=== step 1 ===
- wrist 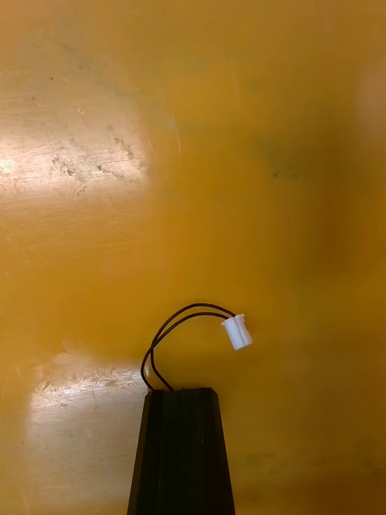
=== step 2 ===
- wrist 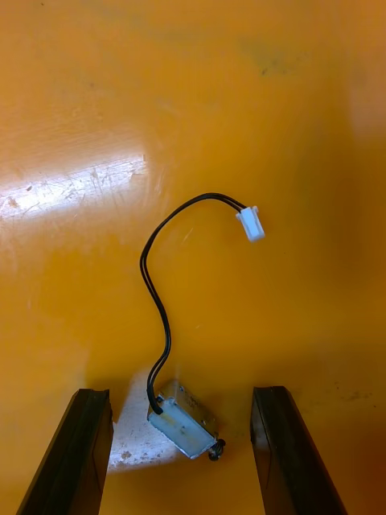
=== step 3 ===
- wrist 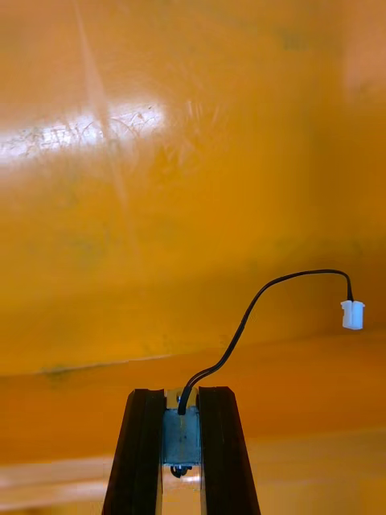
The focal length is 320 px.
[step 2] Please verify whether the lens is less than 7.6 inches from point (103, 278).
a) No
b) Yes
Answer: b
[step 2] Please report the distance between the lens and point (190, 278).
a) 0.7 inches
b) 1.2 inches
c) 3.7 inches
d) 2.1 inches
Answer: c
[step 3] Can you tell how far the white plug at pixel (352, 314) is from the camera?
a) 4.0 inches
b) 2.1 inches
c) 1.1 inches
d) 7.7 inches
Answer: d
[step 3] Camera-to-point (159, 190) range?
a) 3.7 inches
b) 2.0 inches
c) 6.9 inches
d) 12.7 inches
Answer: c
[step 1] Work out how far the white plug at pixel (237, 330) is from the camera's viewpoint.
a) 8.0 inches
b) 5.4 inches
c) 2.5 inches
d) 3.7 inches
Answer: d
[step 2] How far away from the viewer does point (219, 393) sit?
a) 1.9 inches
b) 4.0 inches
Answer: b
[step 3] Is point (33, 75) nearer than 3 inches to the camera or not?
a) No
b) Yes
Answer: a
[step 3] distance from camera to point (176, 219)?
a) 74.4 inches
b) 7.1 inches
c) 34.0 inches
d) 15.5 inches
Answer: b
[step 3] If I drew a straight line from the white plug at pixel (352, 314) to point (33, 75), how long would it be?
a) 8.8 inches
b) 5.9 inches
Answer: a
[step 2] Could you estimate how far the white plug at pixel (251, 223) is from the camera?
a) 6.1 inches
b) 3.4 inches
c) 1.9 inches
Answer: b
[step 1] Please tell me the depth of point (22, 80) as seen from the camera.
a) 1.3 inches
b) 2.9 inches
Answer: b
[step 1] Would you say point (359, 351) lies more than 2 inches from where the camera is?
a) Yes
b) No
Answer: a
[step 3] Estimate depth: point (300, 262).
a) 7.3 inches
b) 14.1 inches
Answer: a
